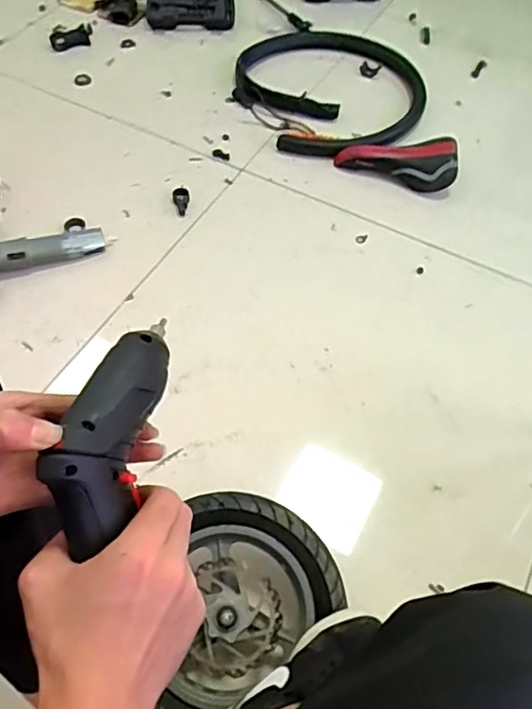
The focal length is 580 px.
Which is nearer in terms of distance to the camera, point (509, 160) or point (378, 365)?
point (378, 365)

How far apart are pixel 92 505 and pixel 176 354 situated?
722mm

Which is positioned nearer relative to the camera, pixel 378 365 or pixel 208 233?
pixel 378 365

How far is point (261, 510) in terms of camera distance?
30.35 inches

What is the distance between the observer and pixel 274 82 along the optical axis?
4.908ft

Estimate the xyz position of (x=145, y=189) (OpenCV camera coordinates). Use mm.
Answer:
(-269, -367, 1297)

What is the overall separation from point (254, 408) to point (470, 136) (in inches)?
35.08

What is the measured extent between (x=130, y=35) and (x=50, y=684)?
171.9cm

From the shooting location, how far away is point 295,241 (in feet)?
3.925

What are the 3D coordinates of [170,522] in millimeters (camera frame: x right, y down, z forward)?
(-53, 94, 322)

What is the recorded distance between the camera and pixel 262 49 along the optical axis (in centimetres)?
157.9

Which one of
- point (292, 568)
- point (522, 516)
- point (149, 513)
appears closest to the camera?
point (149, 513)

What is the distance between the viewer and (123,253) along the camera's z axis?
3.821ft

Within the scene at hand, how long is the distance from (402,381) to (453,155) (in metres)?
0.555

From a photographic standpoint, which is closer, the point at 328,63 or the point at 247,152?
the point at 247,152

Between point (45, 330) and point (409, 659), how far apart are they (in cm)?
92.0

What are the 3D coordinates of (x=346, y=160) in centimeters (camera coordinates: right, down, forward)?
(18.3, -43.9, 132.8)

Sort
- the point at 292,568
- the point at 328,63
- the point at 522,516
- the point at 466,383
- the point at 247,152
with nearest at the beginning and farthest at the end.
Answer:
1. the point at 292,568
2. the point at 522,516
3. the point at 466,383
4. the point at 247,152
5. the point at 328,63

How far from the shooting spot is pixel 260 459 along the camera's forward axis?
0.922m

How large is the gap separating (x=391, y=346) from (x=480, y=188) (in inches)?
19.68

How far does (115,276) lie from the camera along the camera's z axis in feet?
3.702

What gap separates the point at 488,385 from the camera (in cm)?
103.1

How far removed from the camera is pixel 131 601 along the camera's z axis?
11.42 inches
